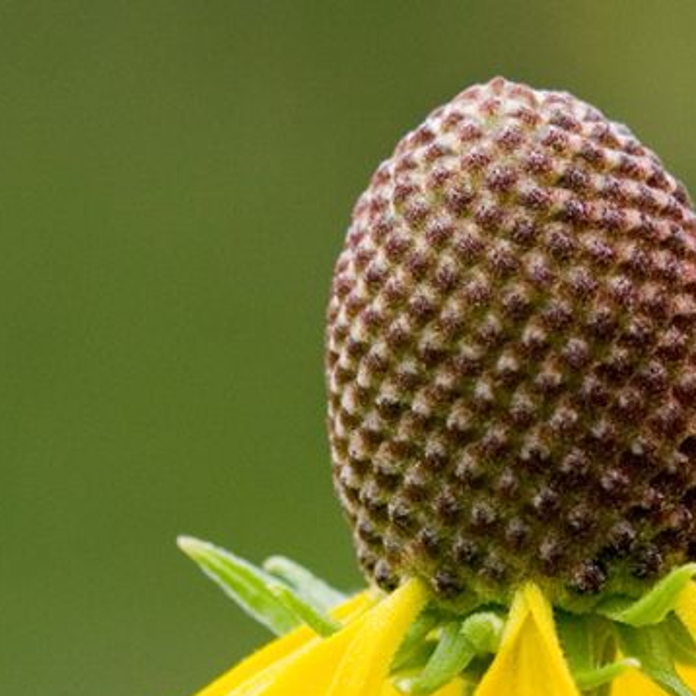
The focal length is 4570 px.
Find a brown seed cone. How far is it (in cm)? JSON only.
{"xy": [535, 360], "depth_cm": 16.9}
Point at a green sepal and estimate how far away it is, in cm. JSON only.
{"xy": [255, 590], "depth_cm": 16.5}
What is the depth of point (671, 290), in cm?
17.1
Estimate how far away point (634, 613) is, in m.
0.165
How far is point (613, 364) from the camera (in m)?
0.169
